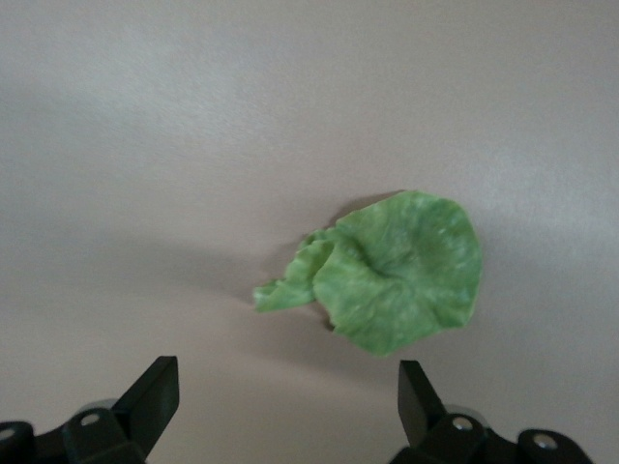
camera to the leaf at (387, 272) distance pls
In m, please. Close to 0.247 meters.
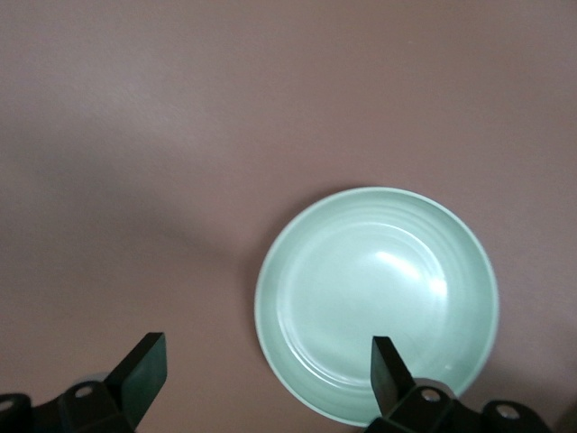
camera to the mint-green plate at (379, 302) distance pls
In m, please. Close to 0.303 meters.
